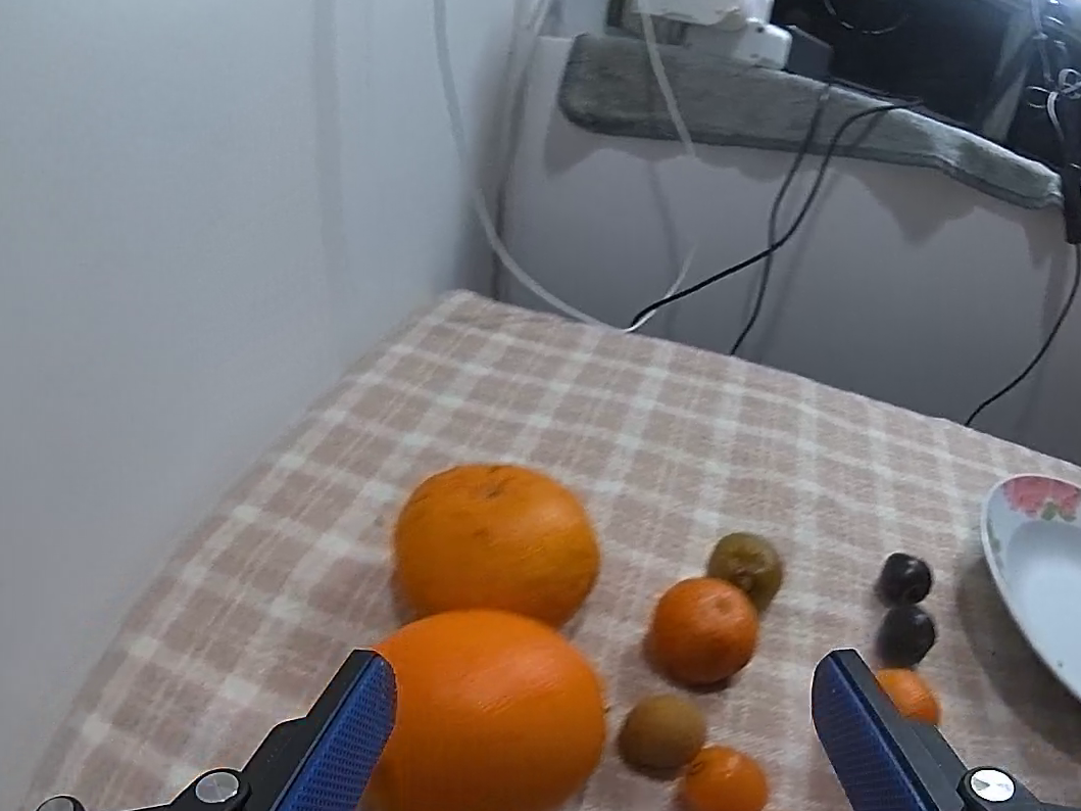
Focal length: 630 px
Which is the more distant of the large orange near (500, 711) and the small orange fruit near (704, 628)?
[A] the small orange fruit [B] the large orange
A
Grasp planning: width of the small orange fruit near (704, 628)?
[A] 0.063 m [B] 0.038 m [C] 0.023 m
B
